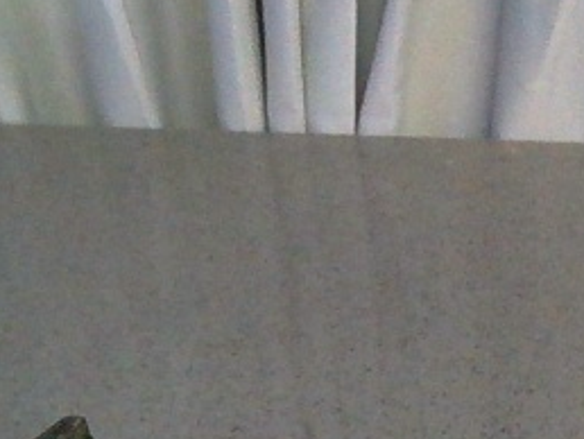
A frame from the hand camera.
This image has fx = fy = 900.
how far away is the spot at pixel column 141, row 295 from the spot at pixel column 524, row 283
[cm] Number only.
22.1
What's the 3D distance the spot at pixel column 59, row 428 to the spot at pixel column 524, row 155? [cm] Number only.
58.0
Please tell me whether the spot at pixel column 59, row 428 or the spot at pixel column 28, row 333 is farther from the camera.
spot at pixel column 28, row 333
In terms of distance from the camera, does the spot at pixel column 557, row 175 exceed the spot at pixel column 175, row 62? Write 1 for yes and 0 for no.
0
